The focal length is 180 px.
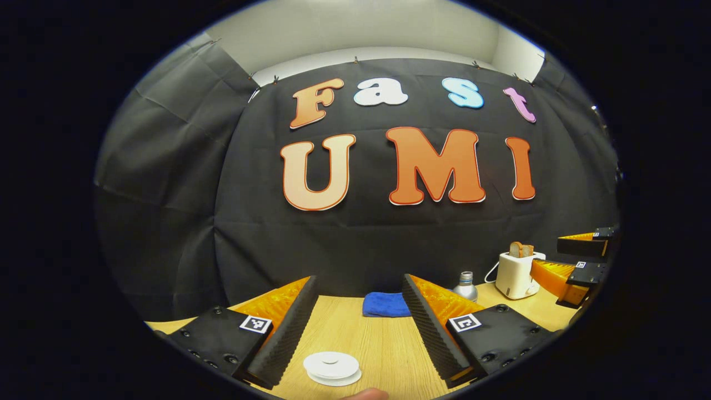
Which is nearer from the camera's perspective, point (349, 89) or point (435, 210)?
point (435, 210)

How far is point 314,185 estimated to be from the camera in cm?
65.5

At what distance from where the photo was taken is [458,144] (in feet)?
1.794

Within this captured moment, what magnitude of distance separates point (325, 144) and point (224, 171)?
508 millimetres

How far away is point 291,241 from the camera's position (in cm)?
64.4

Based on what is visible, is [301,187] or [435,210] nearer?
[435,210]

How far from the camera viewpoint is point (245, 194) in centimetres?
66.3

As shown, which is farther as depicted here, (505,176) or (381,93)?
(381,93)

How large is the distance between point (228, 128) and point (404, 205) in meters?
0.928

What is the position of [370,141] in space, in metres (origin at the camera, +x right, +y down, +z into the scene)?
(0.050, -0.263, 0.619)

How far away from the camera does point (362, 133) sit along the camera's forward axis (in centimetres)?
62.8

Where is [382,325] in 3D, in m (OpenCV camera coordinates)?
(0.073, 0.385, 0.385)

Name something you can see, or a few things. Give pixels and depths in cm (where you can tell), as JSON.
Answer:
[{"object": "lid", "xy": [331, 365]}, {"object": "cloth", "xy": [386, 304], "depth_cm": 47.9}]

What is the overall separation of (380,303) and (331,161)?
1.935 feet

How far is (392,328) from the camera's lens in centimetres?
36.2

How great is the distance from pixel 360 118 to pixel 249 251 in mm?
783

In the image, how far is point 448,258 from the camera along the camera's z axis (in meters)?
0.553

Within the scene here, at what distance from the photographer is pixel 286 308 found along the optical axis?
86 millimetres
